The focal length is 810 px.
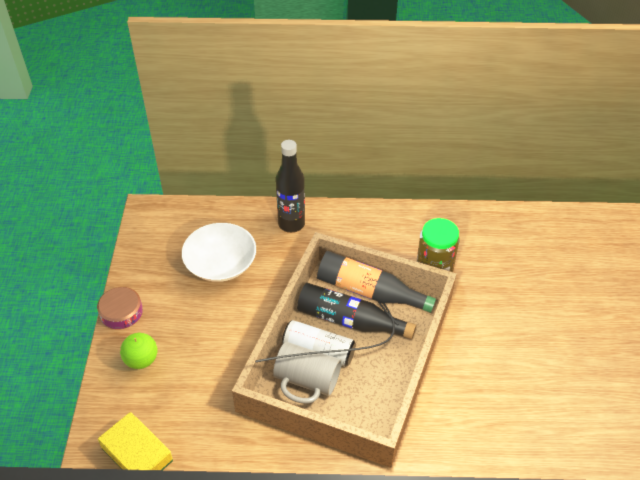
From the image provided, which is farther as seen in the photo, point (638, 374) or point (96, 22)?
point (96, 22)

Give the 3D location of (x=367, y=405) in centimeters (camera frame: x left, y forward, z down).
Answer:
(-8.7, 149.1, 30.4)

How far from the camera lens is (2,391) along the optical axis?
2518 millimetres

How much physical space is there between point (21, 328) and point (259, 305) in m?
1.350

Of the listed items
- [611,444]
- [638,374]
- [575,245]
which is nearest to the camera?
[611,444]

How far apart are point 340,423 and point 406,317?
0.313 m

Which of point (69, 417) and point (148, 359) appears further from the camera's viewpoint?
point (69, 417)

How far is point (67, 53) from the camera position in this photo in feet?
11.956

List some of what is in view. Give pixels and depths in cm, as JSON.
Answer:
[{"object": "sponge", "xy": [134, 446], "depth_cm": 140.1}]

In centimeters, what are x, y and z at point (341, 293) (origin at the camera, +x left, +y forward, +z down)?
(-4.2, 159.3, 10.5)

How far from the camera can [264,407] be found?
1.428 m

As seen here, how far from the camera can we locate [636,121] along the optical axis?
204.5 cm

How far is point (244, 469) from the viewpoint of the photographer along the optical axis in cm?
141.3

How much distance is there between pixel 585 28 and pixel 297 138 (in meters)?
0.747

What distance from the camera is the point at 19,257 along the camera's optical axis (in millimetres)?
2870

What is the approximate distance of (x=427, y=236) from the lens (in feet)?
5.265

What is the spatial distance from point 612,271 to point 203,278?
850 millimetres

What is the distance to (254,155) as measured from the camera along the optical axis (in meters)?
2.164
